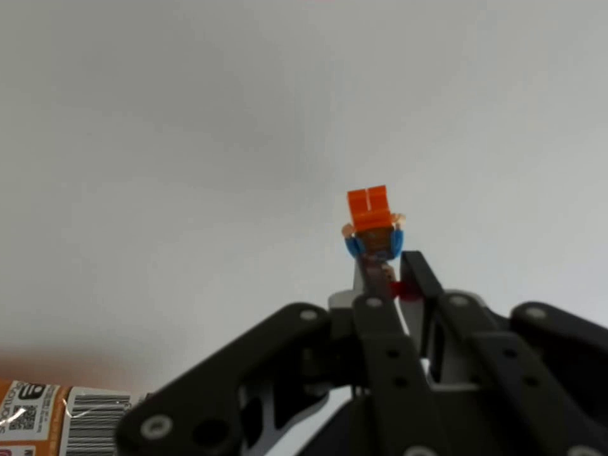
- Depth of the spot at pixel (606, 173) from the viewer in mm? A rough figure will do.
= 232
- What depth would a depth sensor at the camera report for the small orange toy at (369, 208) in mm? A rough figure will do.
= 170
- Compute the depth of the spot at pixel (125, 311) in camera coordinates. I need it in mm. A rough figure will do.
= 212
